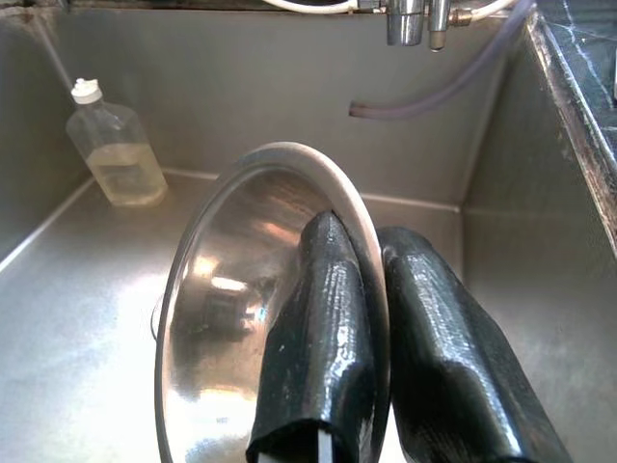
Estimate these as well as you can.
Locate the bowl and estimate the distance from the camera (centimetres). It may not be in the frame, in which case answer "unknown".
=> (226, 318), 17.0 centimeters
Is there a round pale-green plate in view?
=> no
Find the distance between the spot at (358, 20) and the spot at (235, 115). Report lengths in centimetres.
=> 18.4 centimeters
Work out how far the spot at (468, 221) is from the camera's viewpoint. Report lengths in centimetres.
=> 41.3 centimeters
